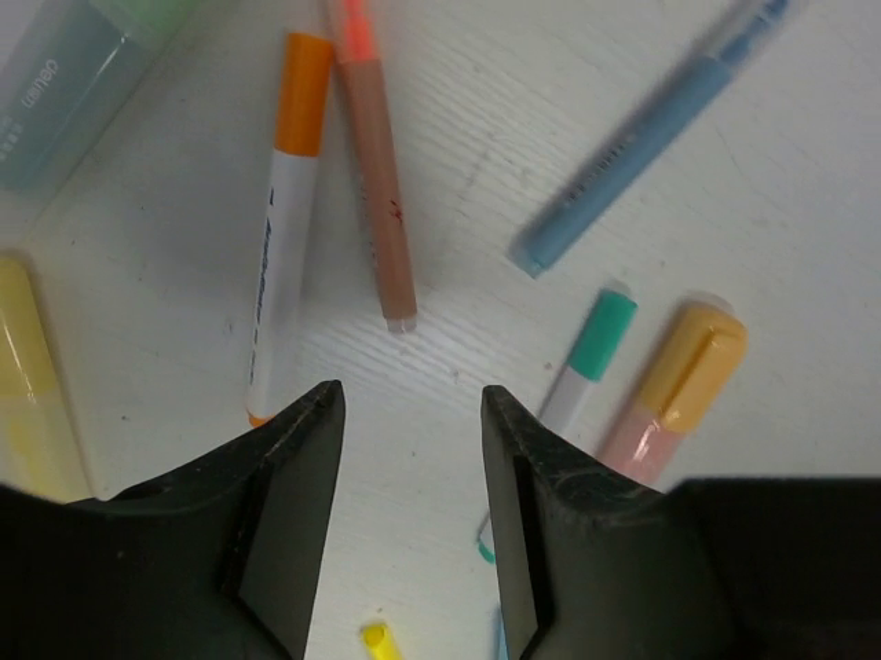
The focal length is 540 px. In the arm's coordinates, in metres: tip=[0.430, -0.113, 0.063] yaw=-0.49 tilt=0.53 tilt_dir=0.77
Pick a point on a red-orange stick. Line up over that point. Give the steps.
Red-orange stick: at (375, 165)
Where the gripper would land: (393, 338)
Error right in the image ≈ -0.005 m
Error up in the image ≈ 0.058 m
Image right, in the arm's axes = (cos(yaw), sin(yaw)) = (cos(-0.49), sin(-0.49)) = (0.882, -0.471)
Image up, in the arm's axes = (-sin(yaw), cos(yaw)) = (0.471, 0.882)
Move = error right × image right + error up × image up = -0.005 × (0.882, -0.471) + 0.058 × (0.471, 0.882) = (0.023, 0.054) m
Goal = tip + move = (0.430, -0.113) + (0.023, 0.054) = (0.453, -0.059) m
Length of the move = √(0.023² + 0.054²) = 0.059 m
Already lined up (within 0.02 m)? 0.059 ≥ 0.02, so no
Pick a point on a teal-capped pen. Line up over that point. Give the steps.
Teal-capped pen: at (584, 358)
Where the gripper would land: (393, 338)
Error right in the image ≈ 0.067 m
Error up in the image ≈ -0.009 m
Image right, in the arm's axes = (cos(yaw), sin(yaw)) = (cos(-0.49), sin(-0.49)) = (0.882, -0.471)
Image up, in the arm's axes = (-sin(yaw), cos(yaw)) = (0.471, 0.882)
Move = error right × image right + error up × image up = 0.067 × (0.882, -0.471) + (-0.009) × (0.471, 0.882) = (0.055, -0.039) m
Goal = tip + move = (0.430, -0.113) + (0.055, -0.039) = (0.485, -0.152) m
Length of the move = √(0.055² + (-0.039)²) = 0.067 m
Already lined up (within 0.02 m)? 0.067 ≥ 0.02, so no
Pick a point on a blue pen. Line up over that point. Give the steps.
Blue pen: at (647, 129)
Where the gripper would land: (393, 338)
Error right in the image ≈ 0.078 m
Error up in the image ≈ 0.069 m
Image right, in the arm's axes = (cos(yaw), sin(yaw)) = (cos(-0.49), sin(-0.49)) = (0.882, -0.471)
Image up, in the arm's axes = (-sin(yaw), cos(yaw)) = (0.471, 0.882)
Move = error right × image right + error up × image up = 0.078 × (0.882, -0.471) + 0.069 × (0.471, 0.882) = (0.101, 0.024) m
Goal = tip + move = (0.430, -0.113) + (0.101, 0.024) = (0.531, -0.089) m
Length of the move = √(0.101² + 0.024²) = 0.104 m
Already lined up (within 0.02 m)? 0.104 ≥ 0.02, so no
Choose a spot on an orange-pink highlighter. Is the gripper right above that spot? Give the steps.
Orange-pink highlighter: at (675, 385)
Where the gripper would land: (393, 338)
Error right in the image ≈ 0.101 m
Error up in the image ≈ -0.019 m
Image right, in the arm's axes = (cos(yaw), sin(yaw)) = (cos(-0.49), sin(-0.49)) = (0.882, -0.471)
Image up, in the arm's axes = (-sin(yaw), cos(yaw)) = (0.471, 0.882)
Move = error right × image right + error up × image up = 0.101 × (0.882, -0.471) + (-0.019) × (0.471, 0.882) = (0.080, -0.064) m
Goal = tip + move = (0.430, -0.113) + (0.080, -0.064) = (0.510, -0.177) m
Length of the move = √(0.080² + (-0.064)²) = 0.102 m
Lined up (within 0.02 m)? 0.102 ≥ 0.02, so no
